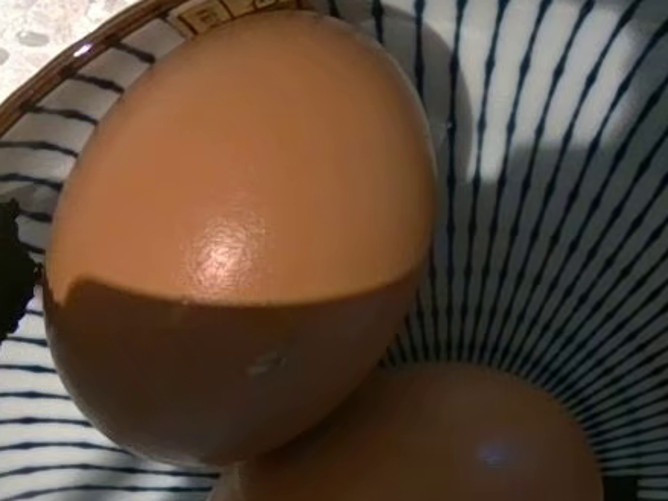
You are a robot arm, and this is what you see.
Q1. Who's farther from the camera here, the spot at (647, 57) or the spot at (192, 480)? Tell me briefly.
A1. The spot at (192, 480), by depth.

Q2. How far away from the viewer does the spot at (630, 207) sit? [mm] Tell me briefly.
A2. I'd say 149 millimetres.

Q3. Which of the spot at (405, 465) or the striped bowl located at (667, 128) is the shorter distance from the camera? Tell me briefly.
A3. The spot at (405, 465), by the look of it.

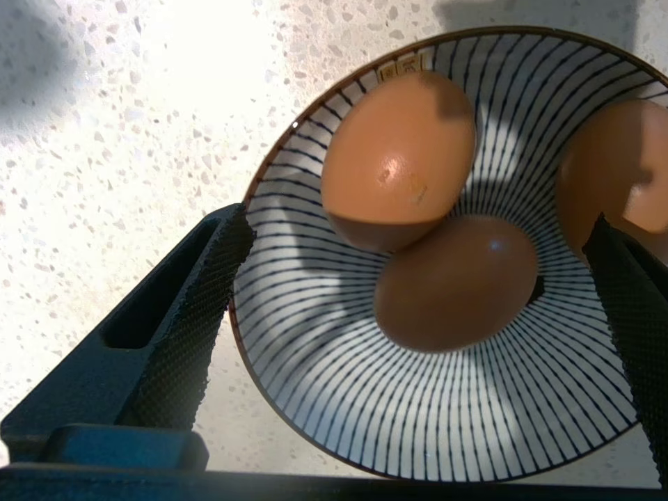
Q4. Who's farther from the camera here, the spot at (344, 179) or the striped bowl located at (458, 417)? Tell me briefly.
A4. The striped bowl located at (458, 417), by depth.

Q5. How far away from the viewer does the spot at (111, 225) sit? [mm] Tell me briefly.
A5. I'd say 186 millimetres.

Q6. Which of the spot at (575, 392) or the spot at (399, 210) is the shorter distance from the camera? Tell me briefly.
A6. The spot at (399, 210), by the look of it.

